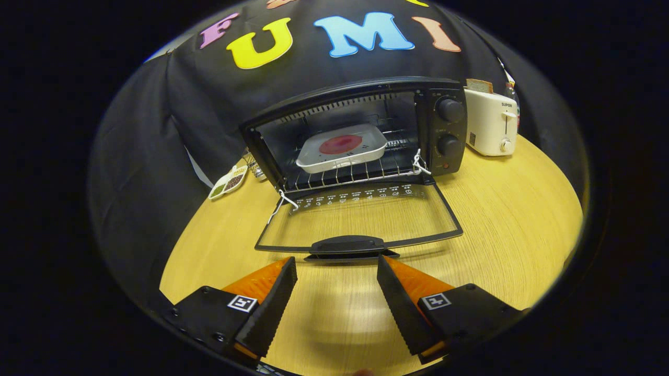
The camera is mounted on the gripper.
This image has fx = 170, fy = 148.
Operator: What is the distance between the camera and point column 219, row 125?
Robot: ~22.0 in
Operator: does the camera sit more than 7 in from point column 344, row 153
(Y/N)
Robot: Y
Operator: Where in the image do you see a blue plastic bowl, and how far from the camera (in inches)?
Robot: not visible
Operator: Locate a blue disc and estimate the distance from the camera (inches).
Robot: not in frame
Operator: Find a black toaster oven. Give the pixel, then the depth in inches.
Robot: column 439, row 130, 7.4 in
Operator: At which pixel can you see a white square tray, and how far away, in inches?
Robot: column 366, row 144, 10.3 in
